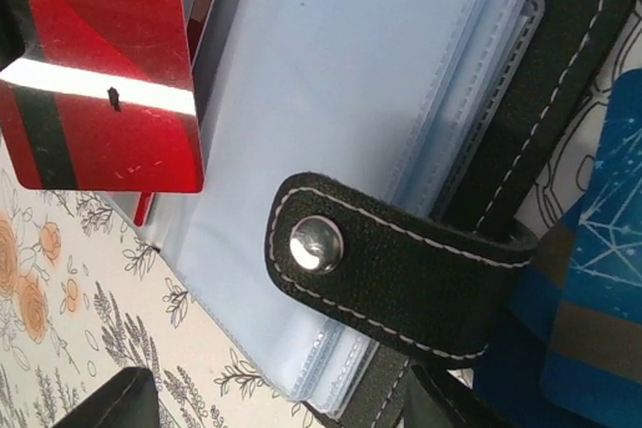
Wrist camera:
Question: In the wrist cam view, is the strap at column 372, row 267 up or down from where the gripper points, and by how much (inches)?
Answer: The strap at column 372, row 267 is 1.0 inches up.

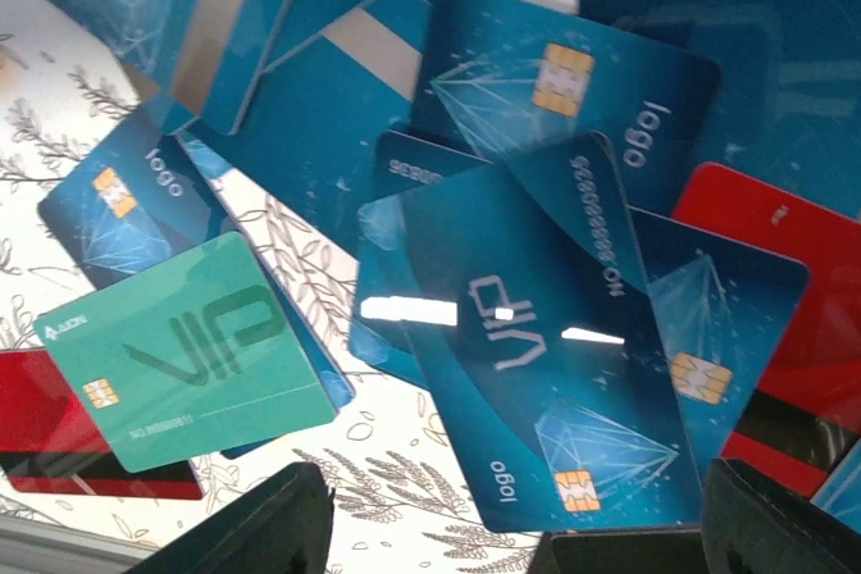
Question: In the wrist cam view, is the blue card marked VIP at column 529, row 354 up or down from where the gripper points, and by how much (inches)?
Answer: The blue card marked VIP at column 529, row 354 is 0.4 inches up.

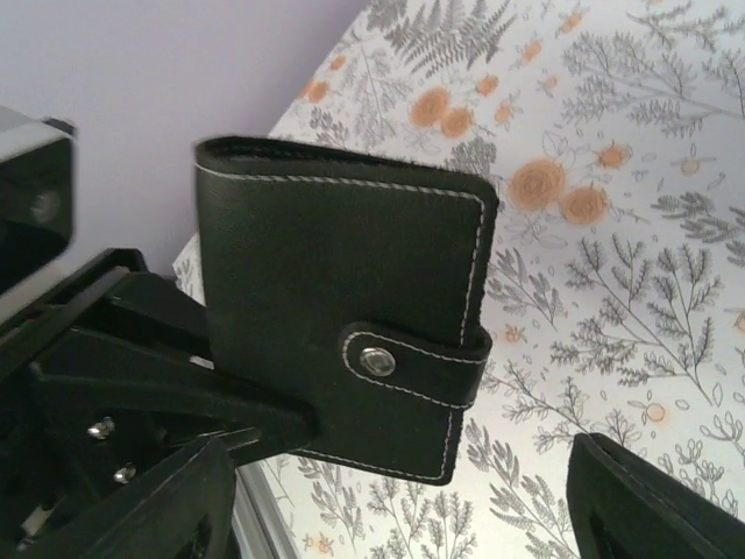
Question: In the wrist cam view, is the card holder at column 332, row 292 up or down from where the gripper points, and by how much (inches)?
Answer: The card holder is 0.6 inches up.

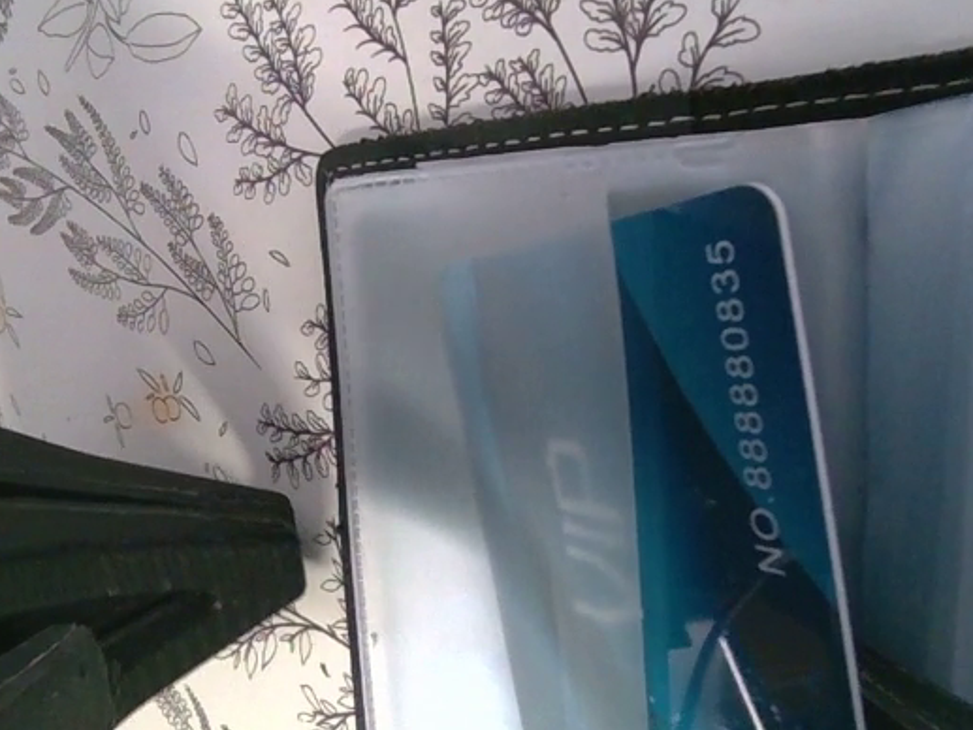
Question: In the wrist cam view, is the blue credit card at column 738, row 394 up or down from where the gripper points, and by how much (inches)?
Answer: The blue credit card at column 738, row 394 is 1.5 inches up.

